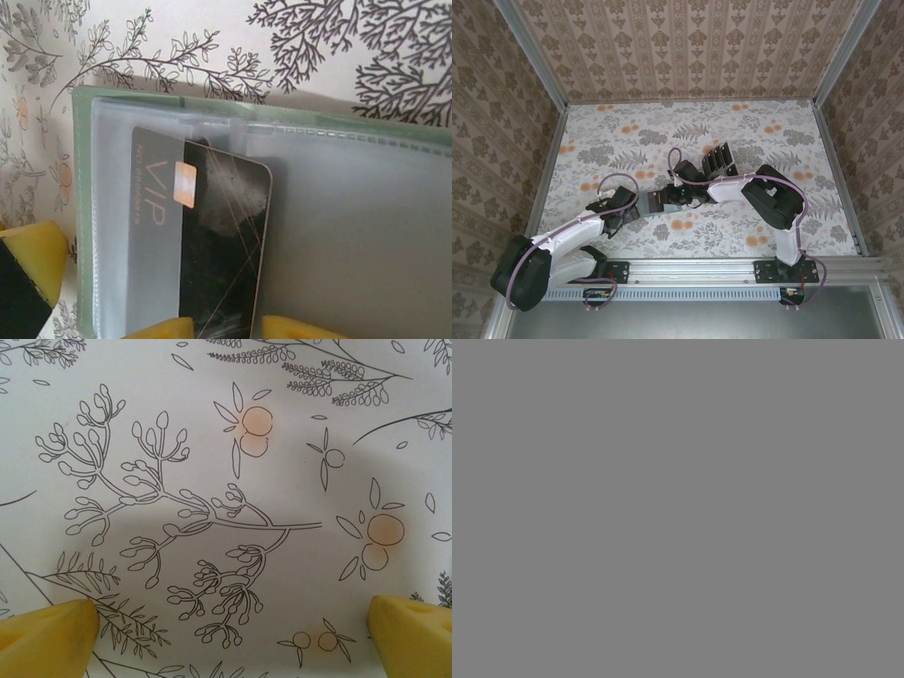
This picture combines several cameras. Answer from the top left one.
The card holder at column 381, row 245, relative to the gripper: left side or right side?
right
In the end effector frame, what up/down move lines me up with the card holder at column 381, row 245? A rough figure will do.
3 cm up
